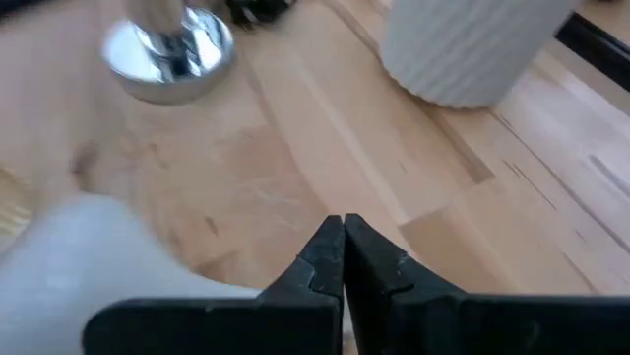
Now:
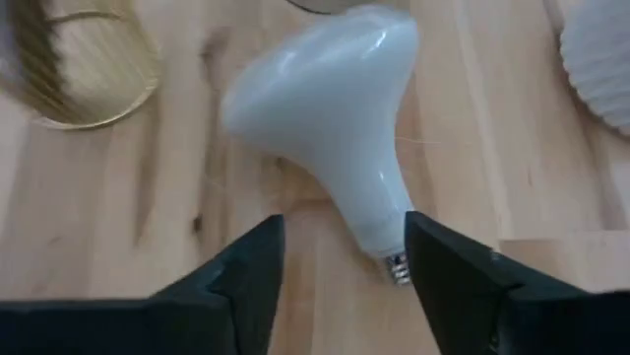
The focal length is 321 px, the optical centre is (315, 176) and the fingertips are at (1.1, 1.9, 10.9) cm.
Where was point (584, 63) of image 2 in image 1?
[402, 67]
